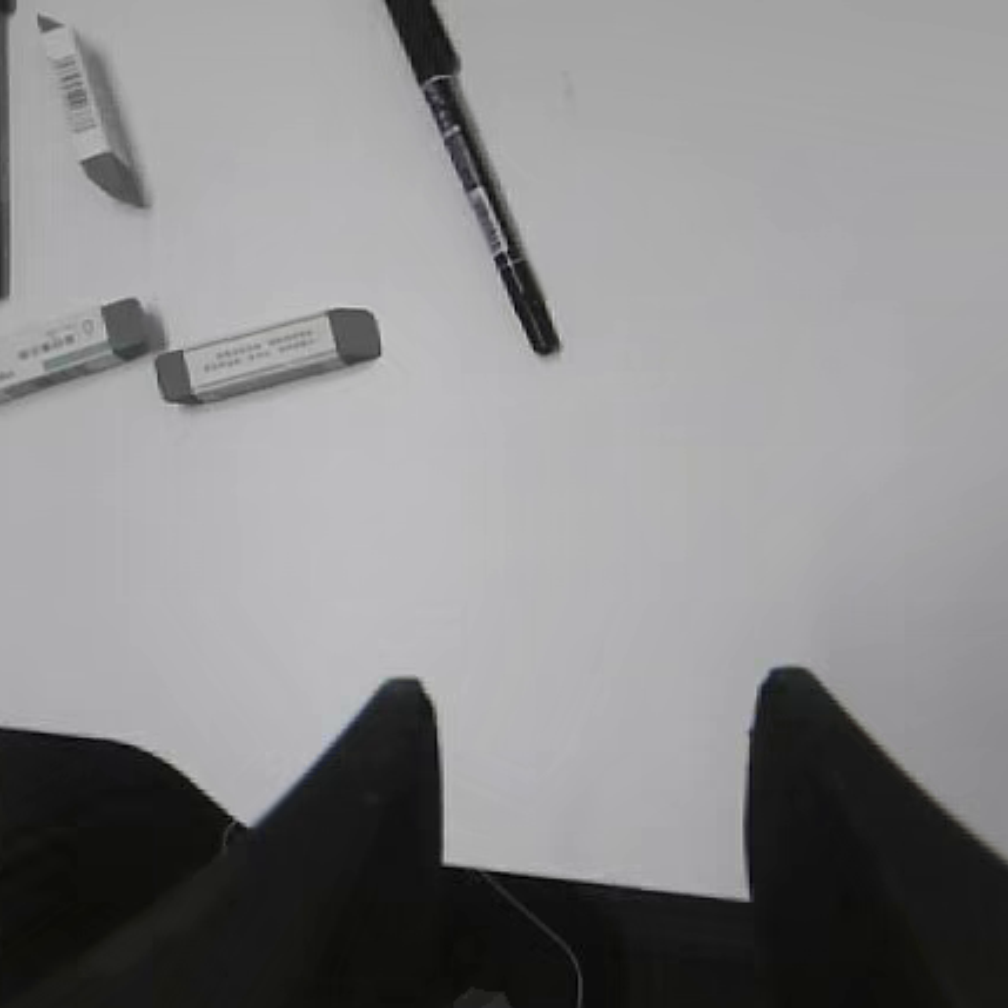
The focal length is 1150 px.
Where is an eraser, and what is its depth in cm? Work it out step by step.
Position in the image: (334, 339)
Edge pixels: (158, 385), (377, 328)
Apparent span = √((377 - 158)² + (385 - 328)²) = 226 px
Actual span ≈ 6.5 cm
Distance = focal length · actual span / apparent span = 1150 · 6.5 / 226 = 33.1 cm
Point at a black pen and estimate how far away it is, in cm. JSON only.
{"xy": [433, 59], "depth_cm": 35.1}
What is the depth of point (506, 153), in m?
0.354
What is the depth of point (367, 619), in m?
0.337
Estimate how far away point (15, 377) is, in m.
0.342
